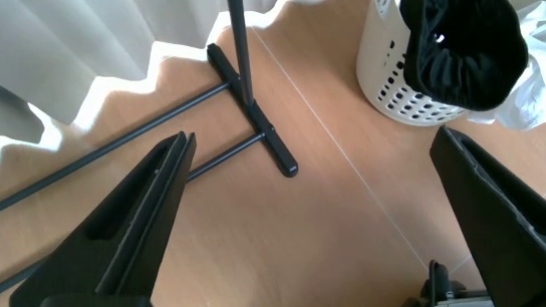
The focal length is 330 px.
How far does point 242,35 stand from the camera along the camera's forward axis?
553mm

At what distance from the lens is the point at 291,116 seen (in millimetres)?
847

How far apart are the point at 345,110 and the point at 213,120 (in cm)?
34.2

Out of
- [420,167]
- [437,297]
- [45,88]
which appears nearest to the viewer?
[437,297]

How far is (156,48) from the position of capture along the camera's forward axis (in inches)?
34.38

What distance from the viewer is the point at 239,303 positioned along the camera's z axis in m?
0.71

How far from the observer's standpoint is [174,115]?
82.6 centimetres

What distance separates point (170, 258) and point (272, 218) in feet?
0.80

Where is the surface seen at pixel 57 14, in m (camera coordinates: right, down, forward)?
(-0.383, -0.248, 0.602)

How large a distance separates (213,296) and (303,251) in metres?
0.22

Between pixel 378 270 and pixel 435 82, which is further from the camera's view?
pixel 378 270

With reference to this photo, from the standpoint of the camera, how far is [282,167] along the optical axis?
78.7 cm

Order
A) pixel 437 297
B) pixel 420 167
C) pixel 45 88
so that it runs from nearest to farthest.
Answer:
pixel 437 297, pixel 45 88, pixel 420 167

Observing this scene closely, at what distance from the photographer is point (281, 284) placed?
725mm

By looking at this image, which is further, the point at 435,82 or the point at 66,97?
the point at 66,97

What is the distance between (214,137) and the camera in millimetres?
825

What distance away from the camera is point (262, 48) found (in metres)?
0.91

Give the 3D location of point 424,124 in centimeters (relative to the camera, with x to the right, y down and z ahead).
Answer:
(37.9, -7.2, 80.5)

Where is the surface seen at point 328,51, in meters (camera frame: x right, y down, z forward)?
(0.156, -0.284, 0.908)

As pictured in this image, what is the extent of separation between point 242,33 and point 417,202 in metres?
0.56

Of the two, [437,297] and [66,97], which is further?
[66,97]

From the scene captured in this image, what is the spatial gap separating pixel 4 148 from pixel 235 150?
55.1cm

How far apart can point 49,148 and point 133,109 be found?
215 mm
